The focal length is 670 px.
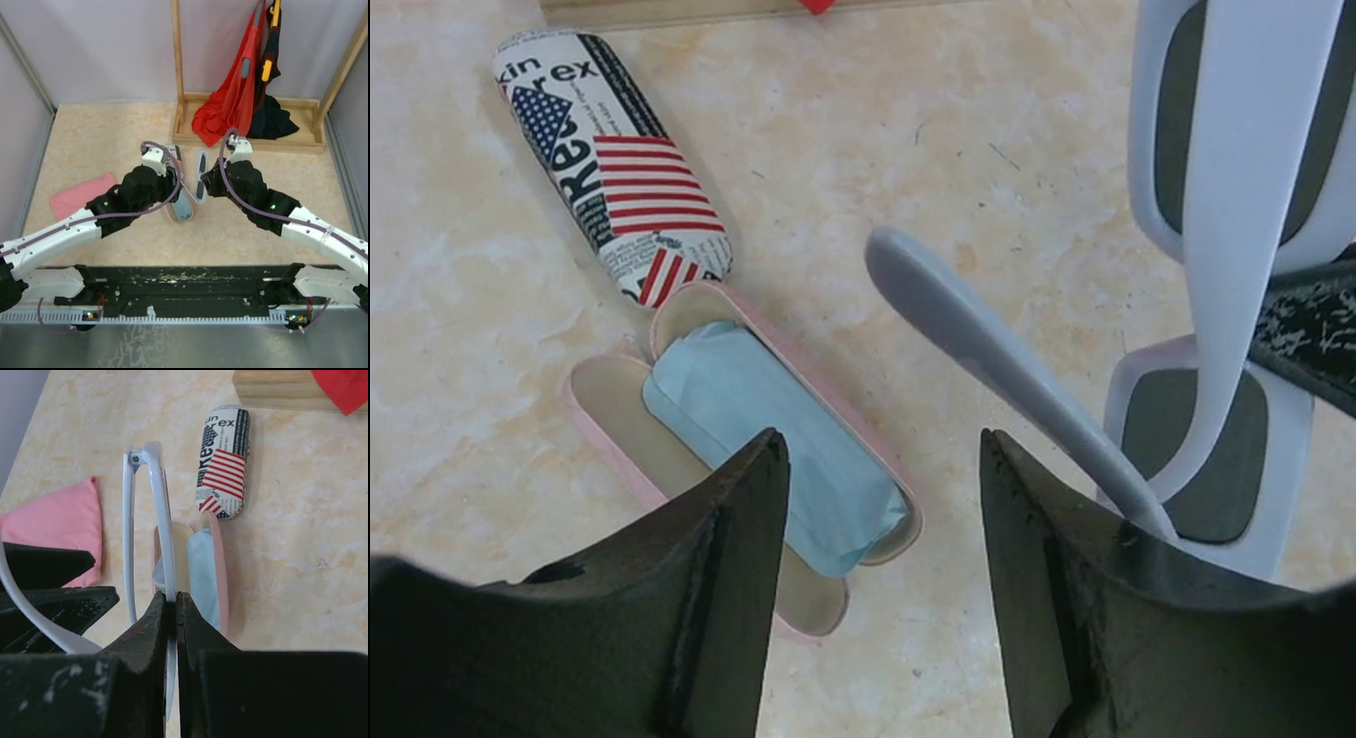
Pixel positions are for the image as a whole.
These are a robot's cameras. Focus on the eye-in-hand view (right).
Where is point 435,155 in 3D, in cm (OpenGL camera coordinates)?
(-21.6, 10.8, -33.7)

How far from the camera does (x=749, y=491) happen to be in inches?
4.36

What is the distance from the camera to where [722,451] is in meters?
0.320

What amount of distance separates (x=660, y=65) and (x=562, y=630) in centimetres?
38.9

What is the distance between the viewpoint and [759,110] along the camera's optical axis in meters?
0.382

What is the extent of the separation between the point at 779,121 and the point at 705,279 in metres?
0.119

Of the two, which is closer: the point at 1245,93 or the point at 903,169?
the point at 1245,93

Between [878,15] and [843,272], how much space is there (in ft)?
0.581

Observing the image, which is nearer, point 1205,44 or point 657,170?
point 1205,44

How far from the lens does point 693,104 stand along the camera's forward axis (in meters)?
0.374

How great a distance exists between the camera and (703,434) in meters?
0.321

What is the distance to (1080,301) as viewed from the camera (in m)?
0.395

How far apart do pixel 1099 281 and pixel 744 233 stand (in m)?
0.213

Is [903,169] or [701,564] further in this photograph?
[903,169]

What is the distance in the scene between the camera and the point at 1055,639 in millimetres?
84

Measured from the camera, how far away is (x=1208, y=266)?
4.69 inches

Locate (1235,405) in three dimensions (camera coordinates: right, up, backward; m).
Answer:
(0.081, -0.008, -0.141)

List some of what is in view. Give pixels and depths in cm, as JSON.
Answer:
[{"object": "flag-printed case", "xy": [616, 174], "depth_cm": 31.4}, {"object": "light-blue cloth", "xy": [808, 461], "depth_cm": 32.7}]
